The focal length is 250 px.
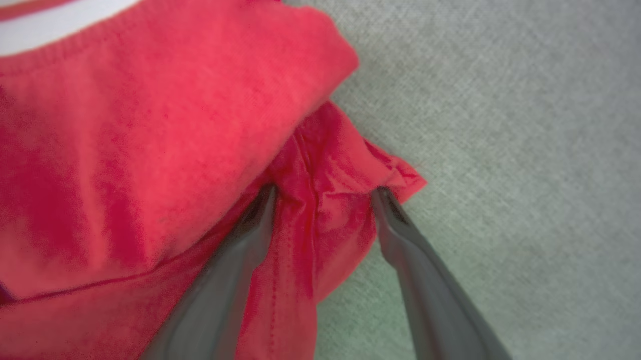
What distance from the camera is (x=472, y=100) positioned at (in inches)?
3.19

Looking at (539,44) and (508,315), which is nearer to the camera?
(539,44)

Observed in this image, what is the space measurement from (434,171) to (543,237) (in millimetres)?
58

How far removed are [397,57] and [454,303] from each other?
0.237 ft

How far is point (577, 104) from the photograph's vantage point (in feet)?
0.280

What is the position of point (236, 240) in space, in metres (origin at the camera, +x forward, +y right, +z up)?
(0.077, -0.026, -0.020)

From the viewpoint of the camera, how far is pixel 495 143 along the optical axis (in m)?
0.085

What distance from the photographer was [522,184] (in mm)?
90

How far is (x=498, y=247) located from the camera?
95mm

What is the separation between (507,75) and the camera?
0.081 m

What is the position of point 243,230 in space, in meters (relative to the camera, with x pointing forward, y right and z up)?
(0.080, -0.025, -0.017)

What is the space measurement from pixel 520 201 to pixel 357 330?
8.3 centimetres

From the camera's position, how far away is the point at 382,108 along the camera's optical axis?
0.081 metres

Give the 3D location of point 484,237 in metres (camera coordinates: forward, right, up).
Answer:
(0.093, 0.064, -0.023)

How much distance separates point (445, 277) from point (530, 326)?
88 millimetres

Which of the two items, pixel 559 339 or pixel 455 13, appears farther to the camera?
pixel 559 339

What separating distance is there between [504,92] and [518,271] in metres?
0.073

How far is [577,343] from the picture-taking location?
0.113 meters

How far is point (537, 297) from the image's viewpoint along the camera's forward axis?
4.04 inches

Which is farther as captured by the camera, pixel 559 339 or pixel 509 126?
pixel 559 339

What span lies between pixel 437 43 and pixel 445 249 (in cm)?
7.4
